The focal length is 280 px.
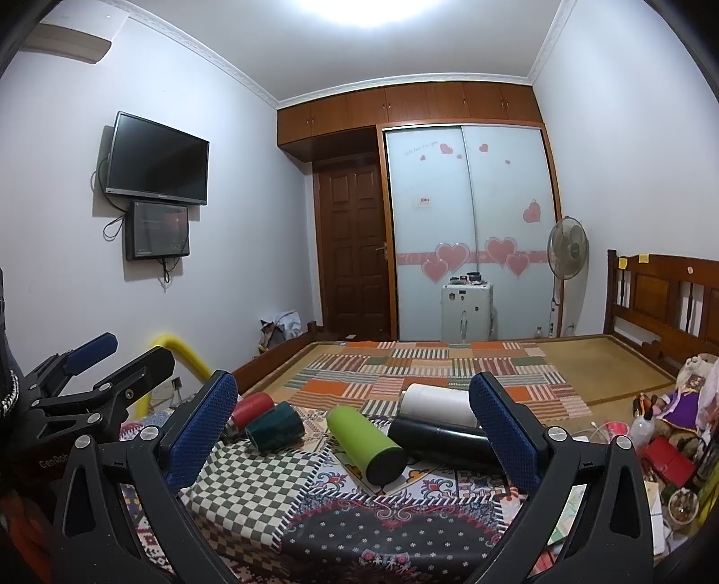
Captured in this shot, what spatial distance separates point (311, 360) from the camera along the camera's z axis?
1.40m

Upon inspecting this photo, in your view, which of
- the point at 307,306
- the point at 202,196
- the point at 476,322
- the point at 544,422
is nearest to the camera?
the point at 544,422

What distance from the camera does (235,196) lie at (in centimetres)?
186.3

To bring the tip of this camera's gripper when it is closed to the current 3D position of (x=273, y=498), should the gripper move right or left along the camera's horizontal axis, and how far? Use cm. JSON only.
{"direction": "left", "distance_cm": 10.8}

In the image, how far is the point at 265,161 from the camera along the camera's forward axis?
7.344 ft

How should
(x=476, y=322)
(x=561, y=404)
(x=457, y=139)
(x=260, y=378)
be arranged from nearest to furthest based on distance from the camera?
(x=561, y=404)
(x=260, y=378)
(x=476, y=322)
(x=457, y=139)

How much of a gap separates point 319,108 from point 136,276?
222.1cm

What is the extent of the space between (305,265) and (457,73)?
102.09 inches

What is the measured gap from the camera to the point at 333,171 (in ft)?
9.77

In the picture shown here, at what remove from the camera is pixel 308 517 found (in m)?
0.26

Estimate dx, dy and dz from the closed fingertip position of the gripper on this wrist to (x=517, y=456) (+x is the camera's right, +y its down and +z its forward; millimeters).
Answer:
(54, 16, -61)

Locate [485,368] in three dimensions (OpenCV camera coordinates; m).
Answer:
(0.584, 0.308, 1.087)

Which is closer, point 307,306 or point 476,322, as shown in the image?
point 476,322

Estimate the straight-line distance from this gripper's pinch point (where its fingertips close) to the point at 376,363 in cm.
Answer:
119.7

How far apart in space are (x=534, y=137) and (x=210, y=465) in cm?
286.7

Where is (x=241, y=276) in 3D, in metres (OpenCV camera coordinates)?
(-0.825, -0.161, 1.971)

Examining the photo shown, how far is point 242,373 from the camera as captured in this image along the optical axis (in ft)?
3.30

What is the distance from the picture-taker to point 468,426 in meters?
0.35

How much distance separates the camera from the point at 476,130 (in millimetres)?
1917

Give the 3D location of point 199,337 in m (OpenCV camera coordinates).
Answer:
(-0.936, 0.241, 1.523)

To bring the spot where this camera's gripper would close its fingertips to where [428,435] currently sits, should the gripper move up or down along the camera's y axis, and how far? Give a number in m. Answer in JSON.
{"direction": "down", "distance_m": 0.163}

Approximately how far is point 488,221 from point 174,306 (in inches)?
92.01

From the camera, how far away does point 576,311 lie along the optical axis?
1656 millimetres

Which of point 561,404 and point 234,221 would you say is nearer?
point 561,404

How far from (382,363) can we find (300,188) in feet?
7.80

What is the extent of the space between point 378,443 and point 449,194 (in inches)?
86.80

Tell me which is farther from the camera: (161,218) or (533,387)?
(161,218)
